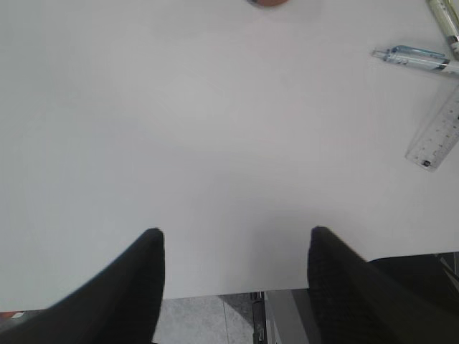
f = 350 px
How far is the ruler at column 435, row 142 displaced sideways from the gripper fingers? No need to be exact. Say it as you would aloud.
Right by one hundred eighty-eight millimetres.

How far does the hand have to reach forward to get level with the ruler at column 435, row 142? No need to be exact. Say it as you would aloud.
Two hundred sixteen millimetres.

